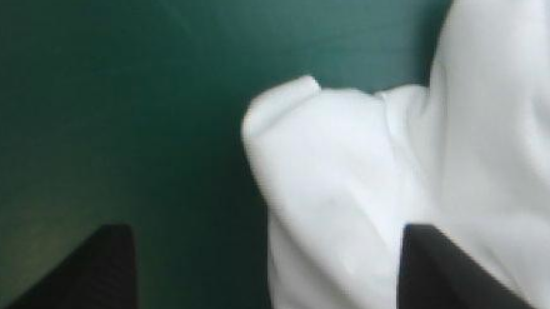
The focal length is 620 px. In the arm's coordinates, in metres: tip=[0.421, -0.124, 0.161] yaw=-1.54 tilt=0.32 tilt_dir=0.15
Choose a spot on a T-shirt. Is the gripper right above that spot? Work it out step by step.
T-shirt: pixel (546, 124)
Spot straight below the gripper: (278, 216)
Error right in the picture: about 0.069 m
Error up in the picture: about 0.024 m
Picture right, in the arm's axes = (cos(yaw), sin(yaw)) = (cos(-1.54), sin(-1.54)) = (0.031, -1.000)
Picture up, in the arm's axes = (-sin(yaw), cos(yaw)) = (1.000, 0.031)
Move = error right * picture right + error up * picture up = 0.069 * (0.031, -1.000) + 0.024 * (1.000, 0.031) = (0.026, -0.068) m
New position = tip + move = (0.421, -0.124) + (0.026, -0.068) = (0.447, -0.192) m
Length of the move = sqrt(0.026^2 + (-0.068)^2) = 0.073 m
Lined up (within 0.02 m)? 0.073 >= 0.02, so no
